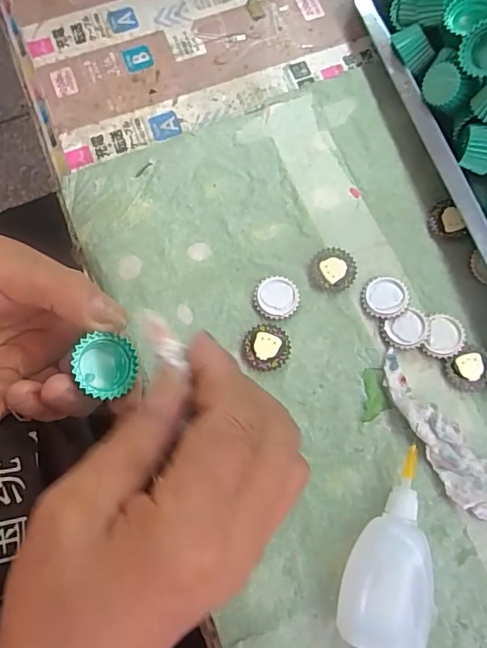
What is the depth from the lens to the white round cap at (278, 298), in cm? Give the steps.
Edge pixels: (252, 298), (299, 298)
Real size across the view ≈ 3.0 cm
Size in pixels = 299 − 252 = 47 px
Focal length ≈ 490 px
Depth = focal length × real size / size in pixels = 490 × 3.0 / 47 = 31.3 cm
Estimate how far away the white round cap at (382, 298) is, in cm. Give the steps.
Edge pixels: (360, 298), (409, 298)
Real size across the view ≈ 3.1 cm
Size in pixels = 409 − 360 = 49 px
Depth = focal length × real size / size in pixels = 490 × 3.1 / 49 = 31.0 cm
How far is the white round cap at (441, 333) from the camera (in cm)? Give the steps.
Edge pixels: (443, 313), (443, 358)
Real size across the view ≈ 2.7 cm
Size in pixels = 358 − 313 = 45 px
Depth = focal length × real size / size in pixels = 490 × 2.7 / 45 = 29.4 cm
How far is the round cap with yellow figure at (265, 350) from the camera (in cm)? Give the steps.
Edge pixels: (240, 347), (291, 347)
Real size across the view ≈ 3.0 cm
Size in pixels = 291 − 240 = 51 px
Depth = focal length × real size / size in pixels = 490 × 3.0 / 51 = 28.8 cm
